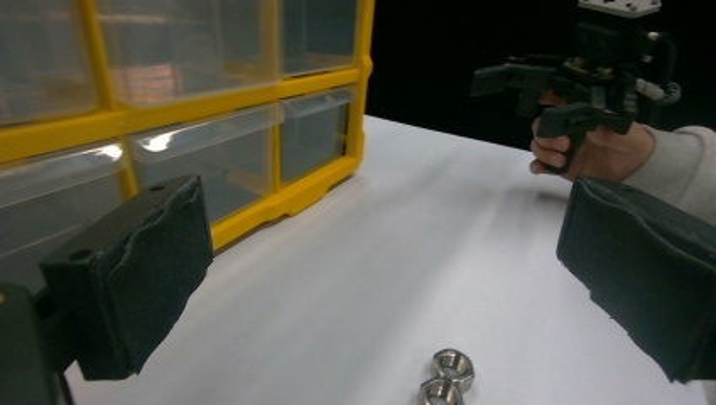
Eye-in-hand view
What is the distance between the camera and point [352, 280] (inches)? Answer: Measured from the camera, point [352, 280] is 10.7 inches away.
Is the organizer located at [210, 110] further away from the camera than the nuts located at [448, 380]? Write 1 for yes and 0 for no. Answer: 1
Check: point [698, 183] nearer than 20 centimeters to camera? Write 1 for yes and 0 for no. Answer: 0
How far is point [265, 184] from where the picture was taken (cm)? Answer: The depth of point [265, 184] is 31.2 centimeters.
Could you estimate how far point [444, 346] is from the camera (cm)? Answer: The distance between the lens and point [444, 346] is 22.6 centimeters.
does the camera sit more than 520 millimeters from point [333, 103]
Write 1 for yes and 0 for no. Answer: 0
